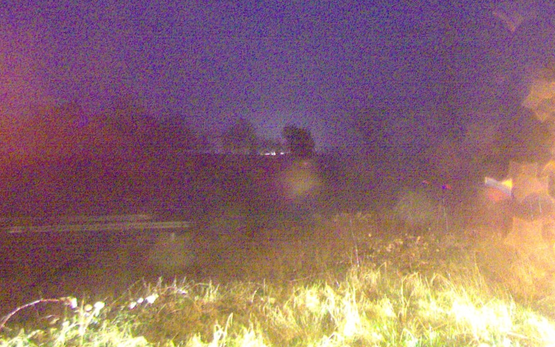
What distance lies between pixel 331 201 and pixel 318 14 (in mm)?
53989

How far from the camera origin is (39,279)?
26.8 metres

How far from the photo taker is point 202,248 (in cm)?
2041

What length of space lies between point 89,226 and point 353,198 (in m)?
34.6

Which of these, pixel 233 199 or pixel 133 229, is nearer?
pixel 133 229

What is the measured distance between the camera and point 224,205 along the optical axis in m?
50.6

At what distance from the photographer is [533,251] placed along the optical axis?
8.15 m

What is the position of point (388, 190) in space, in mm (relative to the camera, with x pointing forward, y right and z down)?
(73477, 15502, 2178)

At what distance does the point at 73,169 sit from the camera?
274 ft

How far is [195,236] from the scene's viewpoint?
24830 millimetres

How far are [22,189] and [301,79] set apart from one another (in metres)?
80.6

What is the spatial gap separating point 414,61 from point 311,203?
52225 mm

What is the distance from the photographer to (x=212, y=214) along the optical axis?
4256cm

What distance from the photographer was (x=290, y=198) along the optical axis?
61.0 meters

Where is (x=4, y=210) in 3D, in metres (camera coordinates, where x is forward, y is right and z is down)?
(43.47, -20.14, 2.60)

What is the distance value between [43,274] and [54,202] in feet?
116

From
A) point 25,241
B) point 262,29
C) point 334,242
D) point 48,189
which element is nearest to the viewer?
point 262,29

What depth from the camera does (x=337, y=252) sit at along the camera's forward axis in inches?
443

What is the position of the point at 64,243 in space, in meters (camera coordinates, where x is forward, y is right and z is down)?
(28.84, -10.54, 3.36)

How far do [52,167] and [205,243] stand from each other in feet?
224

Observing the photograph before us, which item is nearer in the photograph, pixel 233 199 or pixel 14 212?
pixel 14 212

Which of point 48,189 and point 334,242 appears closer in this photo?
point 334,242

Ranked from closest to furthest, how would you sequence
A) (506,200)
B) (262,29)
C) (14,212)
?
1. (262,29)
2. (14,212)
3. (506,200)
